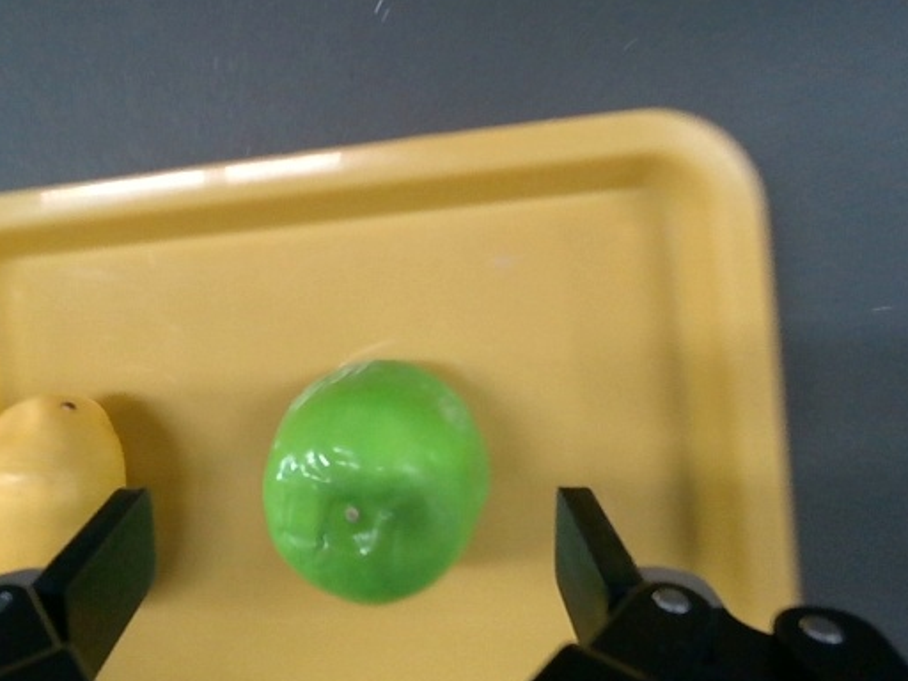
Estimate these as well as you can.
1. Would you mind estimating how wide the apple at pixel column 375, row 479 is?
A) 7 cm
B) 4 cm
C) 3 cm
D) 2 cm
A)
